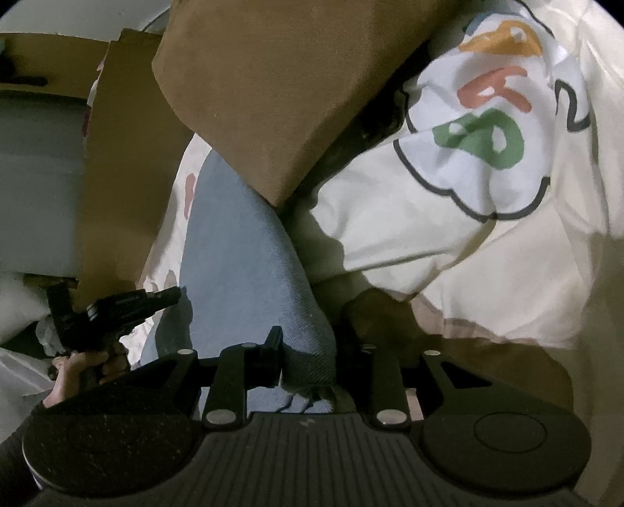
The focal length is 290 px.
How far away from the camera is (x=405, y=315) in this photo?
150 mm

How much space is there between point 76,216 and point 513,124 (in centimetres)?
83.6

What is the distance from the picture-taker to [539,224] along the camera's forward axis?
0.321ft

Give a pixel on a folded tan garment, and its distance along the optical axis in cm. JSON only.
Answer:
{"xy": [272, 97], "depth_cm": 15.7}

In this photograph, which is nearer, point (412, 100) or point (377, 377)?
point (377, 377)

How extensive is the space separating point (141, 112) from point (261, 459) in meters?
0.524

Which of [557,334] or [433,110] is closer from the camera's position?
[557,334]

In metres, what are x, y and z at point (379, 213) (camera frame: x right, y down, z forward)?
(0.037, -0.029, 0.156)

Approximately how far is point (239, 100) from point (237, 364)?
0.556 ft

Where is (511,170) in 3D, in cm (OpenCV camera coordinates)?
(9.0, -4.3, 10.4)

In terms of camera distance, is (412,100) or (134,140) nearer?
(412,100)

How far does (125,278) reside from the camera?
2.577 feet

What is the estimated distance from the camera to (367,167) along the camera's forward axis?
16.1 centimetres

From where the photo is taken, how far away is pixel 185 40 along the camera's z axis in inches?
7.74

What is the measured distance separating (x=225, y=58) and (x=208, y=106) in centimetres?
4.1

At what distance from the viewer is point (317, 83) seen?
0.139m

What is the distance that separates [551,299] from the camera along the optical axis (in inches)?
3.79

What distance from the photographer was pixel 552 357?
93mm
